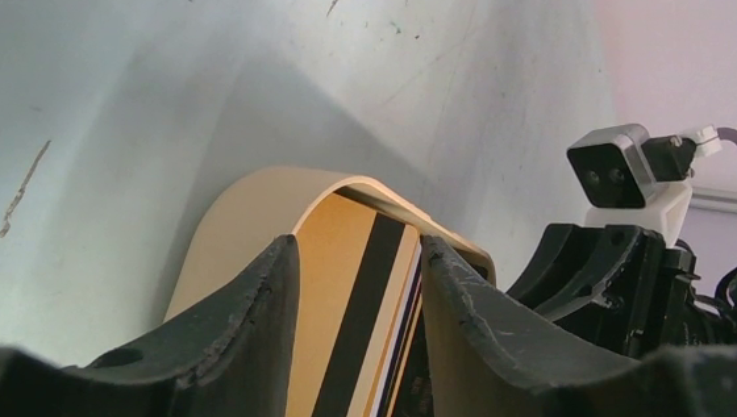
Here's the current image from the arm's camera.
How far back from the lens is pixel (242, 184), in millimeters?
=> 181
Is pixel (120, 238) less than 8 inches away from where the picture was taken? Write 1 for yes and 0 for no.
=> 1
